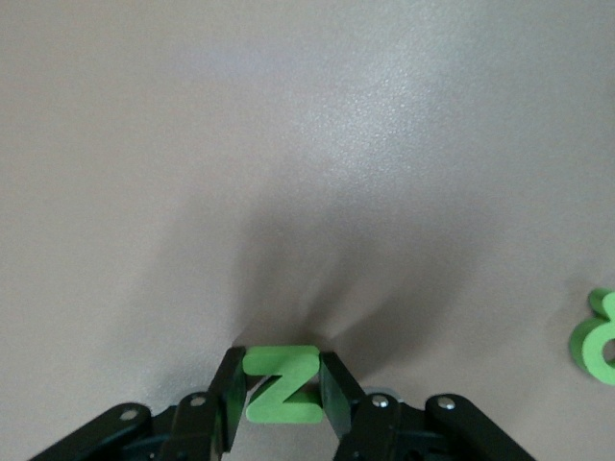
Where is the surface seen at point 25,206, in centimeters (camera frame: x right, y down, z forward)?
(-12.1, -1.1, 15.6)

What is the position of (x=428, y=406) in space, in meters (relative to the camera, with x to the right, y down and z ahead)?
(0.035, 0.051, 0.108)

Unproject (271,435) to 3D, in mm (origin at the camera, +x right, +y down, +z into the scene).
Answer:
(-16, 86, 156)

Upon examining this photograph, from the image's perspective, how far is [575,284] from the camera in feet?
0.458

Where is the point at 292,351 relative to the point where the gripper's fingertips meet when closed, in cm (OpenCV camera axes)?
(0.4, -1.2, -1.7)

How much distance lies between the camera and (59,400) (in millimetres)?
164

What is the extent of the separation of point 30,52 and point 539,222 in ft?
0.695

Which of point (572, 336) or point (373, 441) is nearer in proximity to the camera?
point (373, 441)

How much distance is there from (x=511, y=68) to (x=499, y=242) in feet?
0.211

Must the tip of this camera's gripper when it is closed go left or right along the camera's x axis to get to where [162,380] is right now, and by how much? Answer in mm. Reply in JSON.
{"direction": "left", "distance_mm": 52}

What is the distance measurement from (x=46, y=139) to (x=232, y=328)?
11.0 centimetres

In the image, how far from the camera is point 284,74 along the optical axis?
14.2cm

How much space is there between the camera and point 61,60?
0.149 meters

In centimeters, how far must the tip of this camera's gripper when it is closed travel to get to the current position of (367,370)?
3.7

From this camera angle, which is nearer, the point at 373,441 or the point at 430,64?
the point at 373,441

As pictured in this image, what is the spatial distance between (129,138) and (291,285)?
0.290 ft

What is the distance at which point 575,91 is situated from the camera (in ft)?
0.439

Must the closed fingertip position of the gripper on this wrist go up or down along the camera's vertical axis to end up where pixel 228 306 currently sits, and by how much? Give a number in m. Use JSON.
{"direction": "up", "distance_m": 0.029}

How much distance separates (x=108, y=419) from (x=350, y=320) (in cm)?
8.8

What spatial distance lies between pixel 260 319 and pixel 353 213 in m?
0.057

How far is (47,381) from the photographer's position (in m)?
0.163

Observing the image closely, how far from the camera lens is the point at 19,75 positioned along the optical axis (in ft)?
0.495

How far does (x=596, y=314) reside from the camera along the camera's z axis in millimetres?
140

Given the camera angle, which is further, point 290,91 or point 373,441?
point 290,91

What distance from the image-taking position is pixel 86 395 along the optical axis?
162 mm
